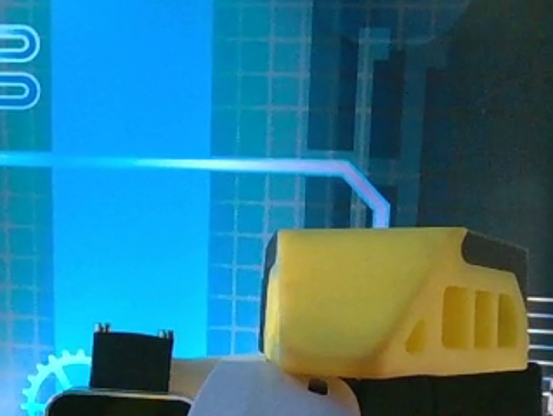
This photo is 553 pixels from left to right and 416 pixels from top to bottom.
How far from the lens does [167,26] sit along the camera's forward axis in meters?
0.785

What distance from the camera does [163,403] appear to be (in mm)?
173

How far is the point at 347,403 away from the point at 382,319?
0.049 feet

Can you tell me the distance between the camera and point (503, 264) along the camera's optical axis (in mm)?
129

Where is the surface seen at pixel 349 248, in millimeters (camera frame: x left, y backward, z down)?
(-13, -118, 7)

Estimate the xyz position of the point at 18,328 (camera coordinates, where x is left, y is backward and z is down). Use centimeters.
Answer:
(32.1, -82.4, 15.0)

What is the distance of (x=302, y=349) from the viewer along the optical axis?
101mm

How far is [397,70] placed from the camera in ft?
2.521

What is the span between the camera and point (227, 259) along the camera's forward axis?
796 mm

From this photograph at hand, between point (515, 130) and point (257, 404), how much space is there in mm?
734

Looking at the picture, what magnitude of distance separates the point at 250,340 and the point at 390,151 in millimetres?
273

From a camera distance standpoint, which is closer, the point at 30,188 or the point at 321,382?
the point at 321,382

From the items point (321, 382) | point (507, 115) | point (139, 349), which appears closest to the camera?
point (321, 382)

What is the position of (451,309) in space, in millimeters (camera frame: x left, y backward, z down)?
(-31, -119, 18)

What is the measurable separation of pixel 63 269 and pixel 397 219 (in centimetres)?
40.2

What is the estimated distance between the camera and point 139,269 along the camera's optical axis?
805 millimetres

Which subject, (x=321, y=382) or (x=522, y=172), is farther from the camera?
(x=522, y=172)

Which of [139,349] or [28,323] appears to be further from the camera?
[28,323]

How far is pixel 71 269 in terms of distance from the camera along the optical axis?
0.812m

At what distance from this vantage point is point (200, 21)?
782 mm

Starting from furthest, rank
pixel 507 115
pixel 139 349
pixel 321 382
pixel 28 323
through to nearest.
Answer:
pixel 28 323 > pixel 507 115 > pixel 139 349 > pixel 321 382

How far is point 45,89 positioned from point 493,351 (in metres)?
0.761

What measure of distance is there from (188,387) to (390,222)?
0.611 m
